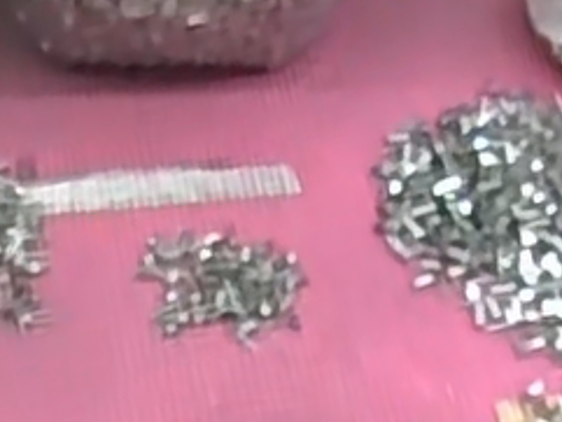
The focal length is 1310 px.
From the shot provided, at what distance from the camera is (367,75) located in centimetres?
52.5

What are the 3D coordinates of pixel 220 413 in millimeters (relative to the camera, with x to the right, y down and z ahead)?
(-20, 65, 423)

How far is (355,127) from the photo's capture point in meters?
0.506

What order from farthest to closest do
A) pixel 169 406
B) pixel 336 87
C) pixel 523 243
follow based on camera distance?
pixel 336 87
pixel 523 243
pixel 169 406

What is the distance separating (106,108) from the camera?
0.497m

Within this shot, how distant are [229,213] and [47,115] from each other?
8.1 cm

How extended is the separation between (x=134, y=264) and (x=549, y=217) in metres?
0.147

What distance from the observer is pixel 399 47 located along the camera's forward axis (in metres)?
0.536

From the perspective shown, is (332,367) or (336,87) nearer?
(332,367)

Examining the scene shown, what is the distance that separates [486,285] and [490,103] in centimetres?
7.7

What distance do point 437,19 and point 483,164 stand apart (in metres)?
0.092

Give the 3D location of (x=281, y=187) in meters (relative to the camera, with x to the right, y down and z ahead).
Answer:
(0.000, -0.009, 0.485)

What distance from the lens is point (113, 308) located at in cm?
44.2

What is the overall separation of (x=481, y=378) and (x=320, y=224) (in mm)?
79

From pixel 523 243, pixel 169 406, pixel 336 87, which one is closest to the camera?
pixel 169 406

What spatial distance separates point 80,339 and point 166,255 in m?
0.044

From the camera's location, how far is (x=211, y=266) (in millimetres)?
453

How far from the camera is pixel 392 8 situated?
0.550 meters

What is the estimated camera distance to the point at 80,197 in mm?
470

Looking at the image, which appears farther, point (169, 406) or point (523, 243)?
point (523, 243)

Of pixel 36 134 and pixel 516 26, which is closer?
pixel 36 134

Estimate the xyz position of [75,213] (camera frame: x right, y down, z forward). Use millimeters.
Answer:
(-73, 1, 465)

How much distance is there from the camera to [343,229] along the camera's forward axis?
0.474 metres
